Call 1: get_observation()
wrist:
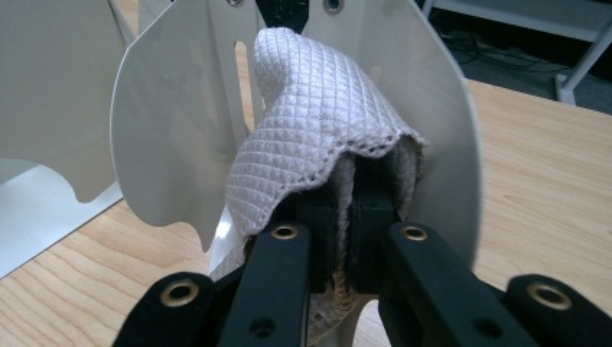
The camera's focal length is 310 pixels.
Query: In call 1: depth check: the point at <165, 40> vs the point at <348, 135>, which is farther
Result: The point at <165, 40>
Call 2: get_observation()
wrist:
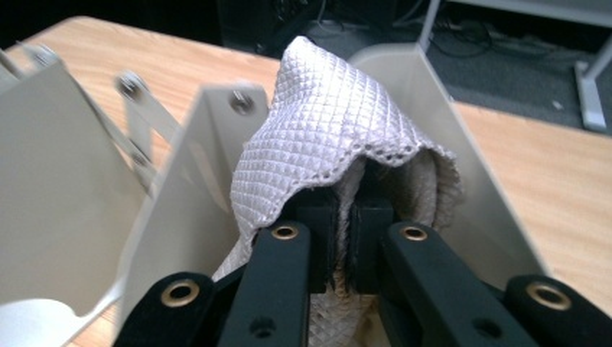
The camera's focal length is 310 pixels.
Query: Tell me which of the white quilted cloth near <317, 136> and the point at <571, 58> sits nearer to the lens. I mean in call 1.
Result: The white quilted cloth near <317, 136>
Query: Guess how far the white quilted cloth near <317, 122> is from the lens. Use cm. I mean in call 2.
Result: 8 centimeters
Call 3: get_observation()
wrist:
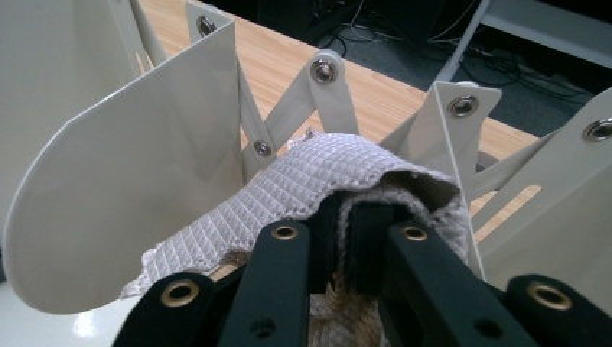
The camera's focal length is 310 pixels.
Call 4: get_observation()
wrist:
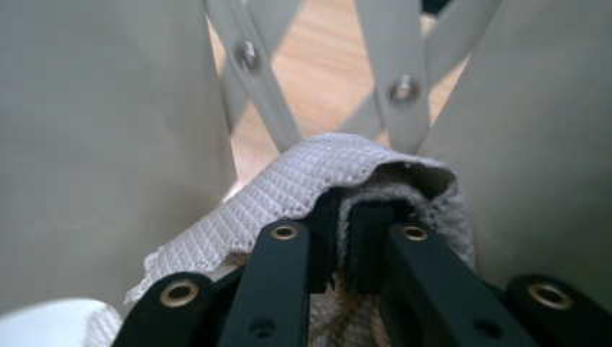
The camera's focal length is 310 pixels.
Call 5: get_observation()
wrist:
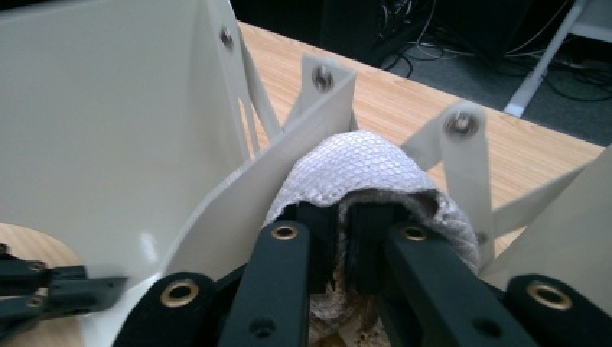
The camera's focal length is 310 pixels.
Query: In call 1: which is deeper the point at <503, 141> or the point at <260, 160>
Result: The point at <503, 141>
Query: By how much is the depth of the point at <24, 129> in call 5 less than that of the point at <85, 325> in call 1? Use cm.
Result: 6 centimeters
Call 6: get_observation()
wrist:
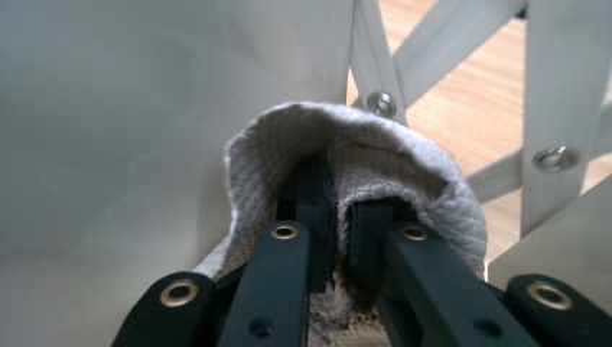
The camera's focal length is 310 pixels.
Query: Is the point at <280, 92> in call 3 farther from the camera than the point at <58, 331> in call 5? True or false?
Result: True
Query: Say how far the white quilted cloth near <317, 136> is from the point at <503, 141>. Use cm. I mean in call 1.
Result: 30 centimeters
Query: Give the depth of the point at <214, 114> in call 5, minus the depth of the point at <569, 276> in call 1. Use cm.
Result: -5 centimeters
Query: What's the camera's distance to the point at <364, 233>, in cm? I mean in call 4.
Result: 8 centimeters
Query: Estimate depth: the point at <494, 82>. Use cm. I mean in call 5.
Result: 147 centimeters
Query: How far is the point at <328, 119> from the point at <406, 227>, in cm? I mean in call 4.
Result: 15 centimeters
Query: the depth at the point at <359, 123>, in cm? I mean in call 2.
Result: 8 centimeters
